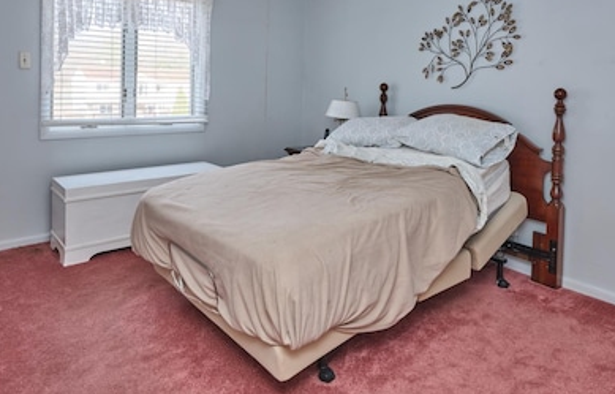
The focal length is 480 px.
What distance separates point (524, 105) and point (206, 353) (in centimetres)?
243

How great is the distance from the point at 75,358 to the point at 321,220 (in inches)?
50.7

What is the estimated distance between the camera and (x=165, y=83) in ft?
13.4

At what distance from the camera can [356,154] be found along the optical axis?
3.30m

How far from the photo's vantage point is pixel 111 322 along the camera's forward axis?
2635 mm

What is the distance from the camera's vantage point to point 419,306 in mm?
2747

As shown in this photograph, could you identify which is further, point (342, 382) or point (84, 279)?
point (84, 279)

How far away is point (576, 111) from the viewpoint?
2810 mm

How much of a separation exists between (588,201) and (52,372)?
2946 mm

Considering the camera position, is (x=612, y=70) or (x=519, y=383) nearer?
(x=519, y=383)

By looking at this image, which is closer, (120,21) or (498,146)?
(498,146)

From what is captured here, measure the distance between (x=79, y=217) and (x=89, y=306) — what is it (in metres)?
0.80

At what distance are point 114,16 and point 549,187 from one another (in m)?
3.35

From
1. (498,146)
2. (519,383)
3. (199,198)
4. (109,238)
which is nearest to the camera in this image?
(519,383)

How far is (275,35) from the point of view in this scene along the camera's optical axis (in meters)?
4.60

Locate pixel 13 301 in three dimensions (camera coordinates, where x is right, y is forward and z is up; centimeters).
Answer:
(-160, 286, -56)

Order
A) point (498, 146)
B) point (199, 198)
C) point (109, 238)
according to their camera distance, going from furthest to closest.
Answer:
point (109, 238)
point (498, 146)
point (199, 198)

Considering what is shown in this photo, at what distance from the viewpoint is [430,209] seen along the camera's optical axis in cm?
233

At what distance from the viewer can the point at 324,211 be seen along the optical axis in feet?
6.94

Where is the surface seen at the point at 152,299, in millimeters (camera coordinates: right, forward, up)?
(-864, 2871, -574)

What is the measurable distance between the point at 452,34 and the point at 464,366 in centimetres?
234

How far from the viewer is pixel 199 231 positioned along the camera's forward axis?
2.06 meters

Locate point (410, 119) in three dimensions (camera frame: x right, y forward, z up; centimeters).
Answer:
(77, 353, 58)
